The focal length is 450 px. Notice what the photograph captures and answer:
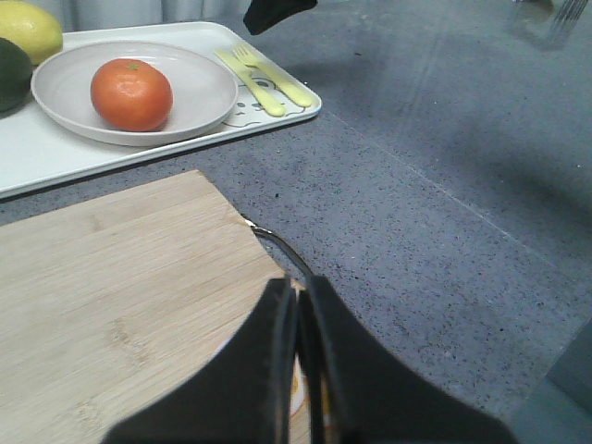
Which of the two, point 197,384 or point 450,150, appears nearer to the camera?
point 197,384

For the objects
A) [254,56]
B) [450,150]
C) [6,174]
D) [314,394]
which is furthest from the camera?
[254,56]

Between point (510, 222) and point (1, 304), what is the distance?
0.417m

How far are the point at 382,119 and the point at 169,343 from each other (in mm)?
381

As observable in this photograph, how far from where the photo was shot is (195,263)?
317 millimetres

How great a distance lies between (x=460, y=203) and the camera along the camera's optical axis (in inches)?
17.65

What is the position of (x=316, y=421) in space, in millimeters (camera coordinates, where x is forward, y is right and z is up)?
(91, 4, -44)

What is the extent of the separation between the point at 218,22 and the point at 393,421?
28.53 inches

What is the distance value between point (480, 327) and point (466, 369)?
1.59 inches

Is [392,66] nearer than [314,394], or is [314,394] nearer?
[314,394]

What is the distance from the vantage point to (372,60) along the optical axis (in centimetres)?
68.8

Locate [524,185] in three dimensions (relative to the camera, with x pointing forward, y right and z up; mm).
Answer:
(492, 245, 17)

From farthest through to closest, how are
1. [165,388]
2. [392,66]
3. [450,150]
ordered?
[392,66]
[450,150]
[165,388]

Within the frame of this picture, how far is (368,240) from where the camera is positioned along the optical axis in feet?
1.267

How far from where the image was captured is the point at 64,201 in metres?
0.364

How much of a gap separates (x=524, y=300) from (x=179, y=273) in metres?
0.267

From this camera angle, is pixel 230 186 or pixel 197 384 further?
pixel 230 186

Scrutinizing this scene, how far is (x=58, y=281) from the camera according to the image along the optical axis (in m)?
0.290

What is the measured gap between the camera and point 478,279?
0.372 m

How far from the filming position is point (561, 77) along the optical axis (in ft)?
2.515

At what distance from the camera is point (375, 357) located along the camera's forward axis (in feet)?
0.260

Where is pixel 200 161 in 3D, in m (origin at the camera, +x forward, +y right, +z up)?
(0.431, -0.092, 0.038)

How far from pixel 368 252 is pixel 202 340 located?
0.520 ft
